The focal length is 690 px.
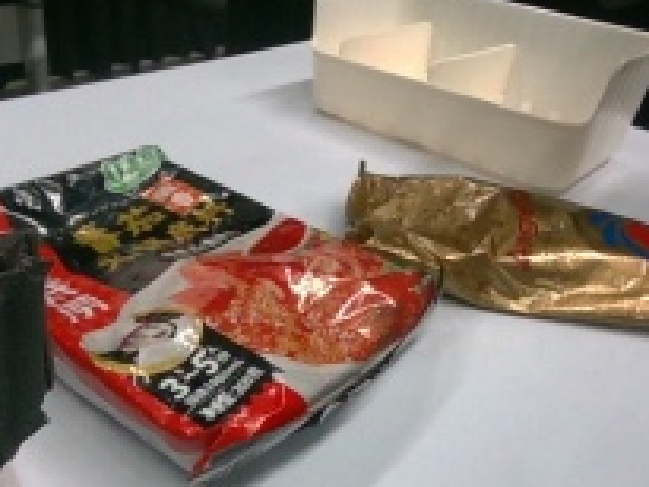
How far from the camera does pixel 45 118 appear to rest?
1.555ft

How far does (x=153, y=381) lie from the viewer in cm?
21.0

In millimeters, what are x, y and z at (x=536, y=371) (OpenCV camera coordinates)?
(89, 54, 290)

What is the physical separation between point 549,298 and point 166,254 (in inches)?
7.03

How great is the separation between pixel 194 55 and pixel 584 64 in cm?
245.7

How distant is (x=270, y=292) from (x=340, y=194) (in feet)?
0.591

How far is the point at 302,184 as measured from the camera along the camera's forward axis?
42.7cm

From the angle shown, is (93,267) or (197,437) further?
(93,267)

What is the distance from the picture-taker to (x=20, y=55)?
1.824m

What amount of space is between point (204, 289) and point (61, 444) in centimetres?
7.1

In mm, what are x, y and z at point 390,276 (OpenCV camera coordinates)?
(26, 13, 274)

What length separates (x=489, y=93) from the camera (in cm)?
54.3

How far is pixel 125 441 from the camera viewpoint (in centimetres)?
23.2

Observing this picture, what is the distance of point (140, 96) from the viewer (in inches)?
21.21

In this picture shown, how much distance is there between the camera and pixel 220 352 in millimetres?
221

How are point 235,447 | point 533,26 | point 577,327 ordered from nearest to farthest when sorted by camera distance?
point 235,447 < point 577,327 < point 533,26

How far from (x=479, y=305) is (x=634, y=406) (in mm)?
80

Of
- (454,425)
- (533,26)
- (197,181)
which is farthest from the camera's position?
(533,26)

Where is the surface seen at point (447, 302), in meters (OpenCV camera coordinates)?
(0.059, 0.028, 0.329)

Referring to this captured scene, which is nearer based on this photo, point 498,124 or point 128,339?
point 128,339

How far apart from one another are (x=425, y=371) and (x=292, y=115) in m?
0.305

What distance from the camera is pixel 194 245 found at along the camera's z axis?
311mm

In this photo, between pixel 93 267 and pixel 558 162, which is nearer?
pixel 93 267
